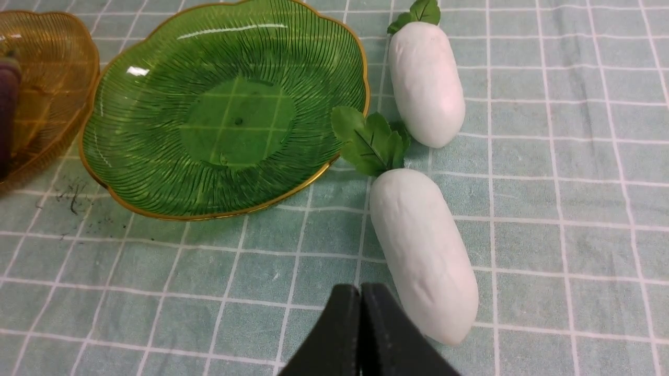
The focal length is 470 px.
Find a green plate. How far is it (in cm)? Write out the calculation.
Pixel: (207, 140)
Endpoints: (85, 125), (369, 93)
Span in pixels = sqrt((369 - 85)**2 + (125 - 93)**2) = 286 px
True span ~ 24.4 cm
Depth = focal length * true span / span in pixels = 470 * 24.4 / 286 = 40.1 cm
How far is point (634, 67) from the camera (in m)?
0.417
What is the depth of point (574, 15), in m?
0.459
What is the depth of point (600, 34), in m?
0.442
